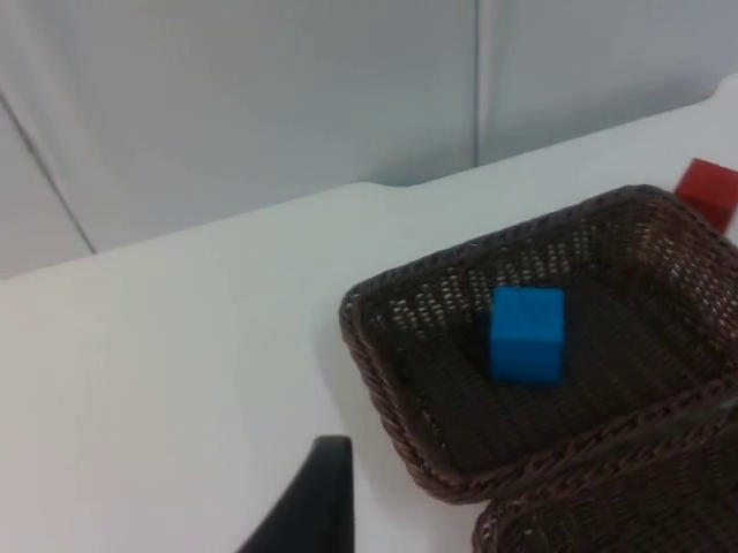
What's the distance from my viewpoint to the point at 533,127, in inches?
~29.2 in.
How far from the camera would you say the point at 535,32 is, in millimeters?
~658 mm.
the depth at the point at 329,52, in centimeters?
~60.6 cm.
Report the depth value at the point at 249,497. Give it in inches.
~20.0 in.
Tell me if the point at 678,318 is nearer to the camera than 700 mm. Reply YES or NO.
YES.
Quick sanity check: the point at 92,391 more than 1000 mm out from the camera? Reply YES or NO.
NO.
